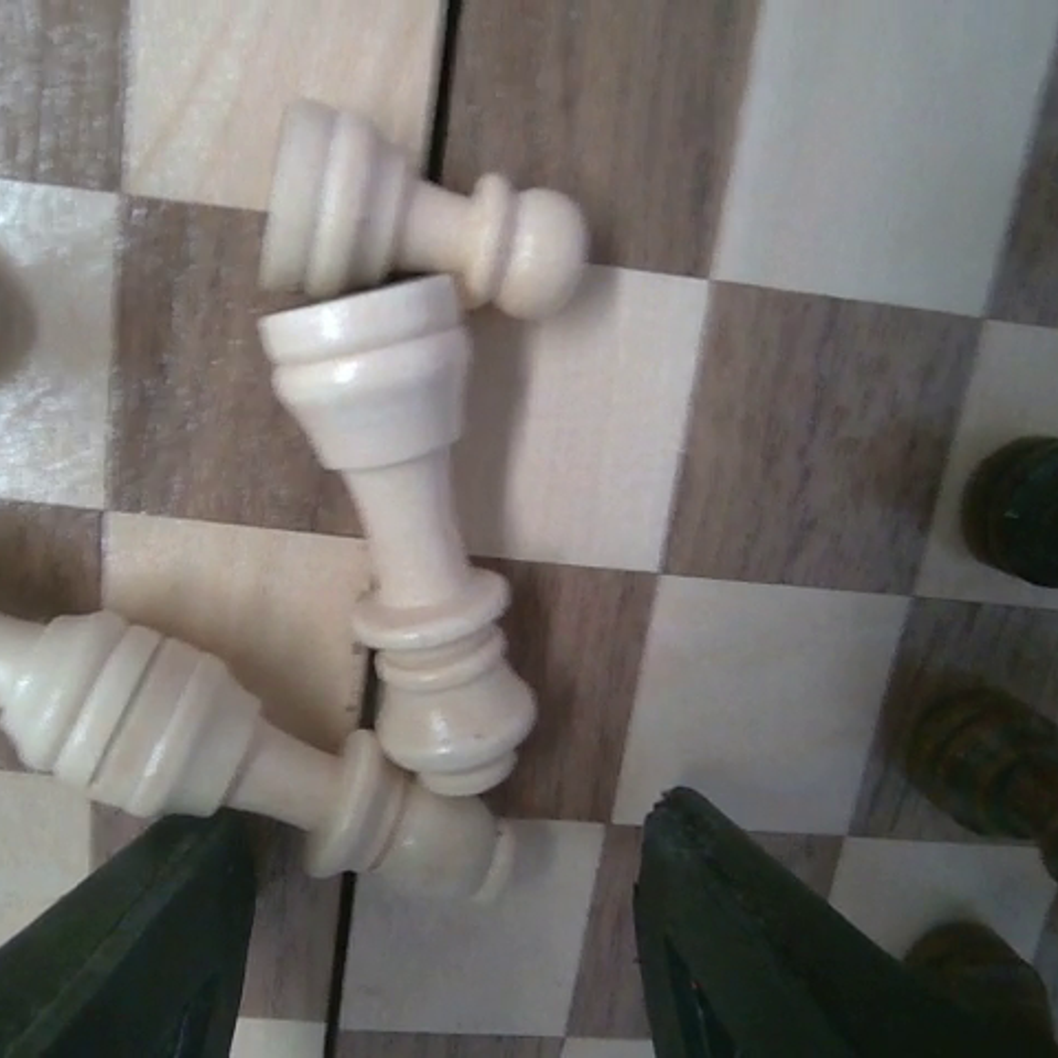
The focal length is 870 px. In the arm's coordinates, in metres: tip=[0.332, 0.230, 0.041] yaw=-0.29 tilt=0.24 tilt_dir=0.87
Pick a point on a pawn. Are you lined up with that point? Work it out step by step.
Pawn: pixel (353, 219)
Spot straight below the gripper: (440, 833)
Offset right in the image: about -0.007 m
Offset up in the image: about 0.063 m
Image right, in the arm's axes = (cos(yaw), sin(yaw)) = (cos(-0.29), sin(-0.29)) = (0.958, -0.286)
Image up, in the arm's axes = (-sin(yaw), cos(yaw)) = (0.286, 0.958)
Move = offset right * image right + offset up * image up = -0.007 * (0.958, -0.286) + 0.063 * (0.286, 0.958) = (0.011, 0.062) m
New position = tip + move = (0.332, 0.230) + (0.011, 0.062) = (0.343, 0.292) m
Distance to move = sqrt(0.011^2 + 0.062^2) = 0.063 m
Lined up (within 0.02 m)? 0.063 >= 0.02, so no
